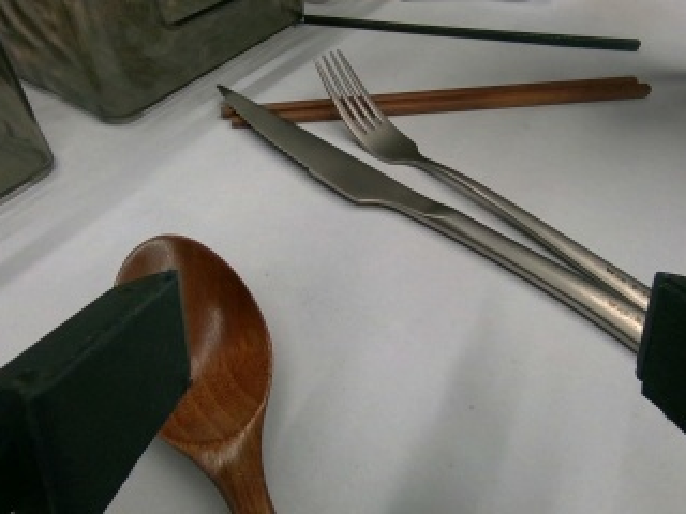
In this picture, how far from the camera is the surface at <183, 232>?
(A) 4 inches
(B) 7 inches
(B) 7 inches
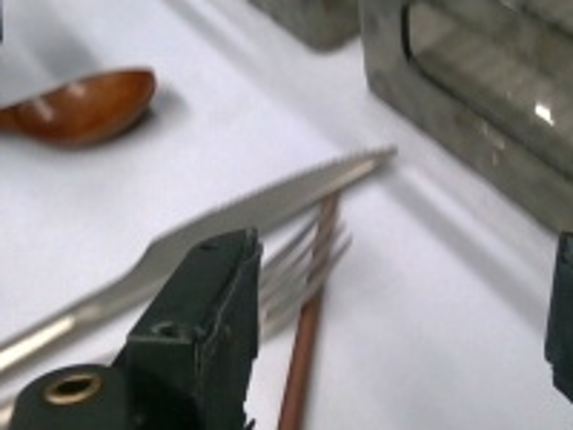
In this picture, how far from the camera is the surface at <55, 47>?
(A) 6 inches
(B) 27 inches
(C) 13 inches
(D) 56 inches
(C) 13 inches
